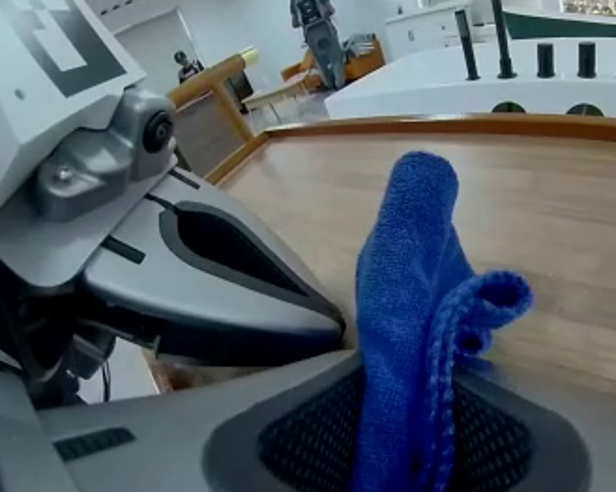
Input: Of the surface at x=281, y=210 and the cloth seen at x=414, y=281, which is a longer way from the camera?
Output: The surface at x=281, y=210
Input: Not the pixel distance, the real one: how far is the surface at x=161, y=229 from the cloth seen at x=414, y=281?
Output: 97 millimeters
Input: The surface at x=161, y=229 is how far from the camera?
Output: 113 millimeters
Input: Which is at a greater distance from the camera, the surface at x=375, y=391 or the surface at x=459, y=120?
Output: The surface at x=459, y=120
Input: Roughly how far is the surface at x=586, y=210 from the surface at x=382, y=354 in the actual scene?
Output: 131 millimeters
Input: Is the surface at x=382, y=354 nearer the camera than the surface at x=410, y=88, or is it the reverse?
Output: The surface at x=382, y=354
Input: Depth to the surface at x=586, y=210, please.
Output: 100 millimeters
